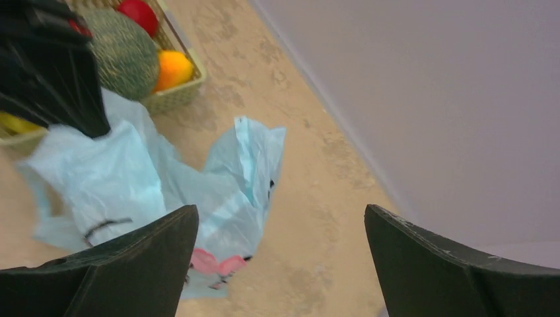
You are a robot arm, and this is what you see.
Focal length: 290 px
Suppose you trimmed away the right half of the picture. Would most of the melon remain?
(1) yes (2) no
1
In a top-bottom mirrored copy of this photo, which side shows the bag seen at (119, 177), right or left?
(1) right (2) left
2
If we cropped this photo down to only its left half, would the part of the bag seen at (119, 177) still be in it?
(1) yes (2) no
1
